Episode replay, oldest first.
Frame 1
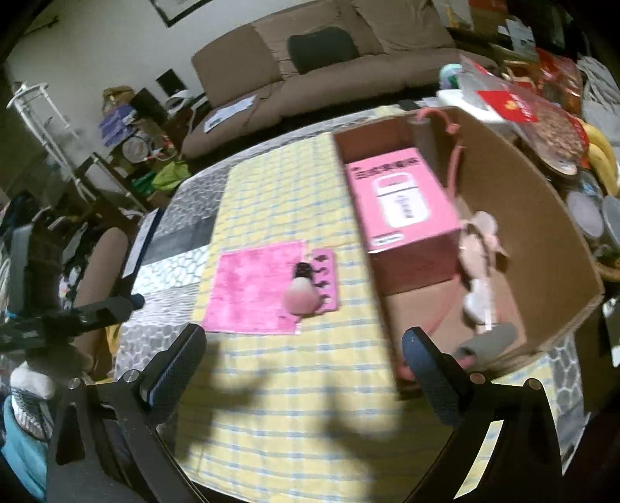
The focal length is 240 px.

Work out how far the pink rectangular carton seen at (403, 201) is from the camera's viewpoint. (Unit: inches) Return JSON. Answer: {"value_in": 9}
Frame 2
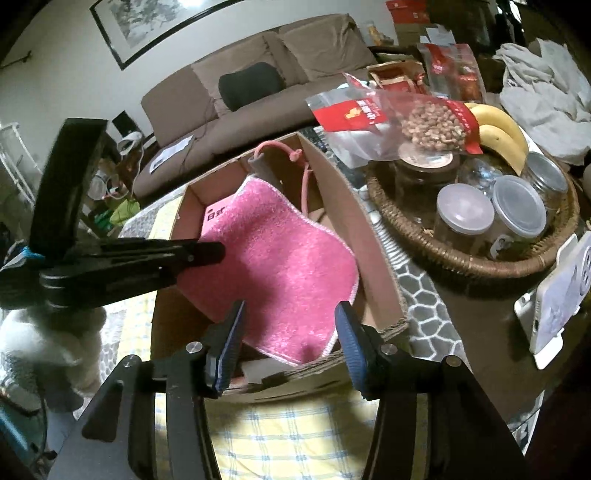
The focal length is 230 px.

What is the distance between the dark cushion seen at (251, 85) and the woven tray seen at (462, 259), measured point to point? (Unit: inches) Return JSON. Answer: {"value_in": 57}
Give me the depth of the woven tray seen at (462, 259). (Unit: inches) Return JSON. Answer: {"value_in": 7}
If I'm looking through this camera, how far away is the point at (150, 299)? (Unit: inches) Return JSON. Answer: {"value_in": 16}
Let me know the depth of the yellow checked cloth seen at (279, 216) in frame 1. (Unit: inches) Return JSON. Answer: {"value_in": 18}
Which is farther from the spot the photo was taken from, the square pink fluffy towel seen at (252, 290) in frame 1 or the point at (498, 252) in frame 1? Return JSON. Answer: {"value": "square pink fluffy towel seen at (252, 290) in frame 1"}
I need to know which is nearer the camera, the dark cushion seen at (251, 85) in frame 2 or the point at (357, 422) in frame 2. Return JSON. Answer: {"value": "point at (357, 422) in frame 2"}
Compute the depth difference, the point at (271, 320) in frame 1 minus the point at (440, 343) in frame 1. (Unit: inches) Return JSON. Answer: {"value_in": 4}
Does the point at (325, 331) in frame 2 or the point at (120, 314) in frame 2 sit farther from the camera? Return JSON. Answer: {"value": "point at (120, 314) in frame 2"}
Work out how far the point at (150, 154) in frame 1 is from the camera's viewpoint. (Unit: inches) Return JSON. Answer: {"value_in": 53}
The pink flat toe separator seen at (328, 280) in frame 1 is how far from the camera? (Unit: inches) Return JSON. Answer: {"value_in": 13}
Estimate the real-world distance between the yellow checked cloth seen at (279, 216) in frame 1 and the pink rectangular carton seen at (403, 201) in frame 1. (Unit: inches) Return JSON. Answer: {"value_in": 10}
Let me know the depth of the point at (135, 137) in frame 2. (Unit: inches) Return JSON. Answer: {"value_in": 46}
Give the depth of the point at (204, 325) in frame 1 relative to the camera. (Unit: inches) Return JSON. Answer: {"value_in": 15}
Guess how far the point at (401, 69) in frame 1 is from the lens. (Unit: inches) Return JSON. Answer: {"value_in": 31}
